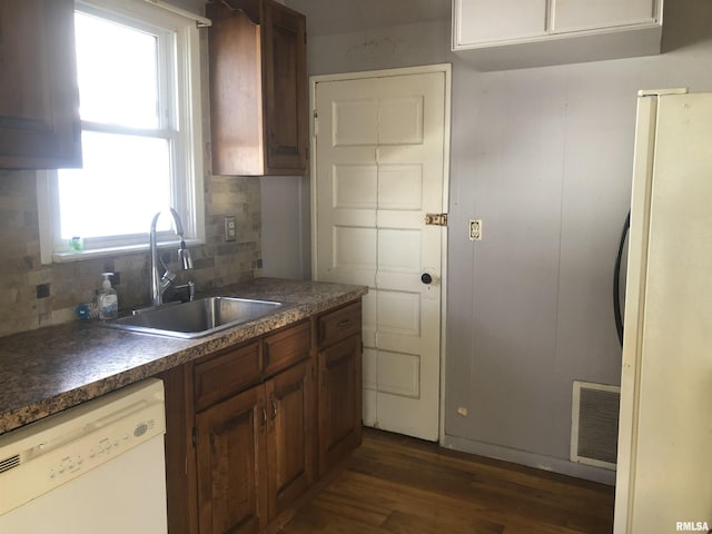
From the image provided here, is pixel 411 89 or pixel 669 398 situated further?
pixel 411 89

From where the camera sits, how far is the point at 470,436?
333 cm

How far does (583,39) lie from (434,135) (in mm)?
961

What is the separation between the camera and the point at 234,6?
2.77 meters

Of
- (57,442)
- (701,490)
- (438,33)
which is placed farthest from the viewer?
(438,33)

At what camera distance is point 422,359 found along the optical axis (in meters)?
3.42

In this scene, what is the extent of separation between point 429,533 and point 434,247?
145 centimetres

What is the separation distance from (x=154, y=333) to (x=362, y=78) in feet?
6.47

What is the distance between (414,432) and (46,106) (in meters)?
2.56

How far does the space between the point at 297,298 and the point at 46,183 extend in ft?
3.63

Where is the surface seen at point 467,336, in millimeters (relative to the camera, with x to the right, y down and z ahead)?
(608, 378, 3268)

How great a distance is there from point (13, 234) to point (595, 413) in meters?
2.68

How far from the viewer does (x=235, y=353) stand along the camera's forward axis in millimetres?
2154

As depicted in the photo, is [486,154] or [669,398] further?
[486,154]

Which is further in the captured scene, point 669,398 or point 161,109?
point 161,109

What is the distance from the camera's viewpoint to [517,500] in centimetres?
286

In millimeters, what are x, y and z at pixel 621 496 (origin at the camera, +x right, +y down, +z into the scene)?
(932, 807, 2109)

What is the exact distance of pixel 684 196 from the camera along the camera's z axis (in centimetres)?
192

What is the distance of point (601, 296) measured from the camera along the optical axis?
2916 mm

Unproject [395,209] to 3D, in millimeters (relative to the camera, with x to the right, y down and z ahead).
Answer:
(223, -324, 3395)

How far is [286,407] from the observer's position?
8.19 ft

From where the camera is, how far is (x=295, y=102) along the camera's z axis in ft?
10.0

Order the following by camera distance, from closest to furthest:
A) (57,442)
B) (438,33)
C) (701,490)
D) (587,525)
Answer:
1. (57,442)
2. (701,490)
3. (587,525)
4. (438,33)
